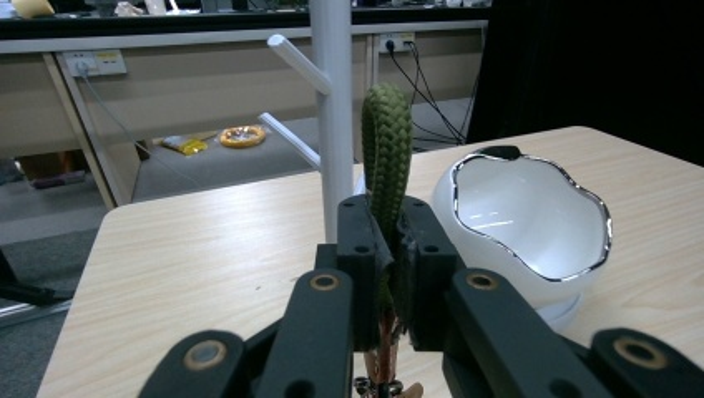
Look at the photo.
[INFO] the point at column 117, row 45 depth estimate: 1.19 m
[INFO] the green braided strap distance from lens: 0.09 m
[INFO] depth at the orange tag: can't see any orange tag
